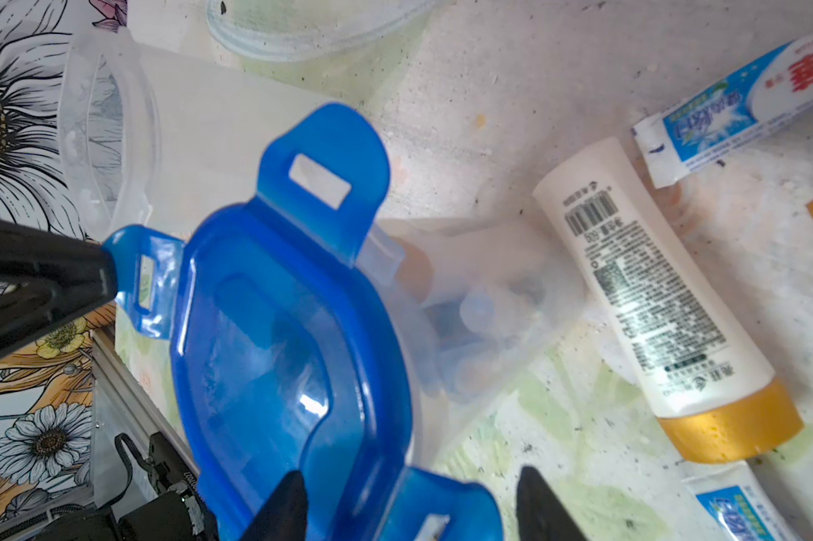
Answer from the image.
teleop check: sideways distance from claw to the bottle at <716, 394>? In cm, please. right by 11.0
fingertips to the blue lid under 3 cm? Nope.
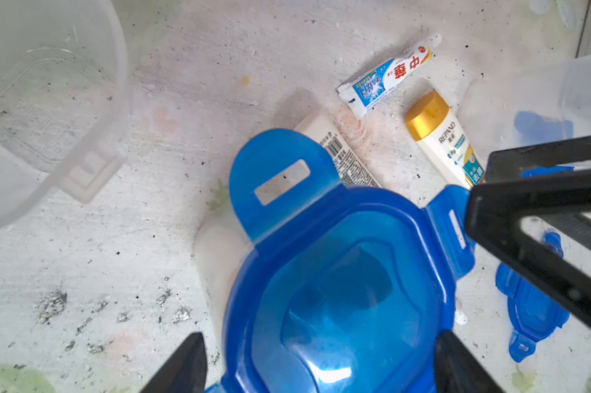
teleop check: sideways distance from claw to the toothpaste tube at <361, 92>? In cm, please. right by 2.9
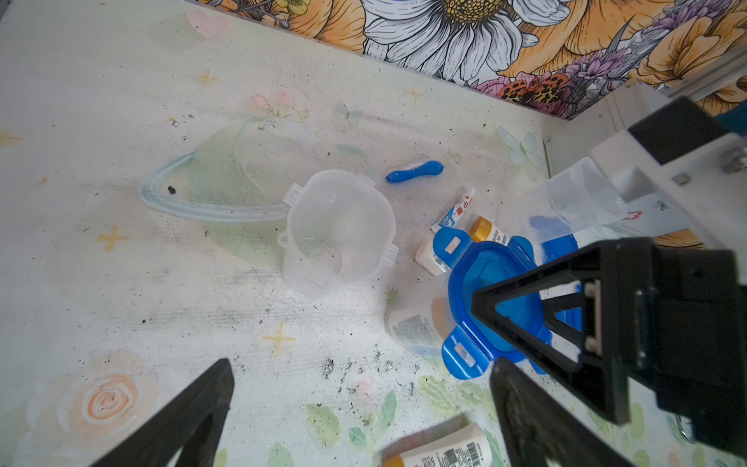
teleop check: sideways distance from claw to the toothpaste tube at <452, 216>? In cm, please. right by 12.9
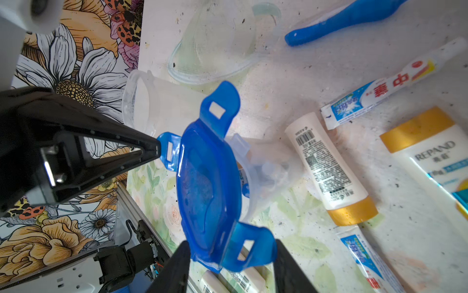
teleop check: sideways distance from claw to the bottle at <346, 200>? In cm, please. right by 12.1
